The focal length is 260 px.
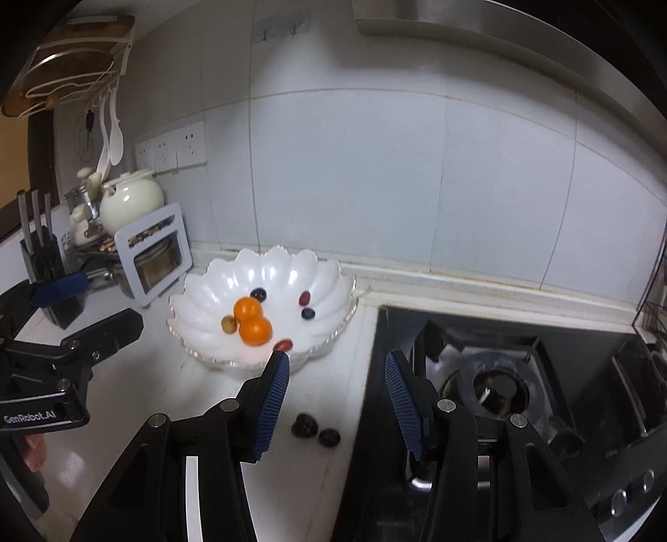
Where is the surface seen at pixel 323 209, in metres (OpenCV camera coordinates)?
(-0.024, -0.138, 0.441)

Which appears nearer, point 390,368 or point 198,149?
point 390,368

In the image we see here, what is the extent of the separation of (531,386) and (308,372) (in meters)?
0.29

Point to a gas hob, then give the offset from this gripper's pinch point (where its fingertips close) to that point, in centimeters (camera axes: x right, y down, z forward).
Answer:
[500,383], offset (18.1, 7.1, 10.2)

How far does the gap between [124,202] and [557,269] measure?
2.872ft

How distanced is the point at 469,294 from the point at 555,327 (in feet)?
0.69

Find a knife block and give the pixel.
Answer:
(45, 259)

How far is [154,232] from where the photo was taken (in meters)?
0.42

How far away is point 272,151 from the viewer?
0.40 m

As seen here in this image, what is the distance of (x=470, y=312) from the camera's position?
0.43m

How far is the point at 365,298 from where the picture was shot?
46.6cm

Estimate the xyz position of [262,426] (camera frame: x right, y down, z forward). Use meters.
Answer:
(-0.025, 0.046, 0.073)

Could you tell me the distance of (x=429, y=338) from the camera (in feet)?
1.01

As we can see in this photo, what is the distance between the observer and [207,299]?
1.296ft

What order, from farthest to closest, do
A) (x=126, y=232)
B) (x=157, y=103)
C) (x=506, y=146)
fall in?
(x=157, y=103)
(x=126, y=232)
(x=506, y=146)

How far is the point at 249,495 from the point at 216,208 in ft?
1.68

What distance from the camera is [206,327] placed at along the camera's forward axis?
0.36 meters

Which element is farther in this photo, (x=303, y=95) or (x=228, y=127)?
(x=228, y=127)

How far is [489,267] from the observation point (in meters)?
0.42
